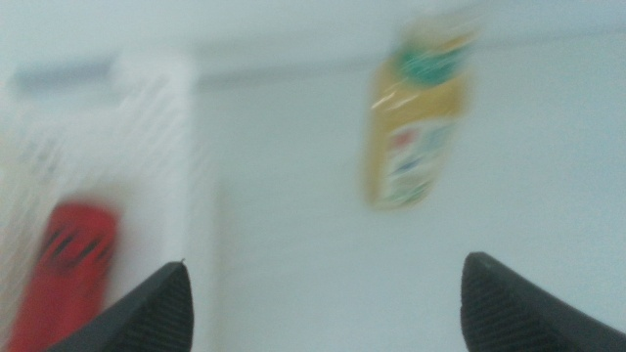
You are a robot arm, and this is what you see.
If the bottle @ x=398, y=126 started tipping sideways toward the red can @ x=64, y=294, which side of the bottle @ x=398, y=126, right or left as the camera sees it, would need a brace? Format: JSON
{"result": "left"}
Tapping the bottle @ x=398, y=126 on its right side as the camera sees it: will that move the bottle @ x=398, y=126 away from the red can @ x=64, y=294? Format: JSON
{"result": "no"}
If pixel rows were numbered from the bottom of the photo upward, which of the red can @ x=64, y=294 or the bottle @ x=398, y=126 would sit on a higher-numbered row? Format: JSON
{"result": "the bottle"}
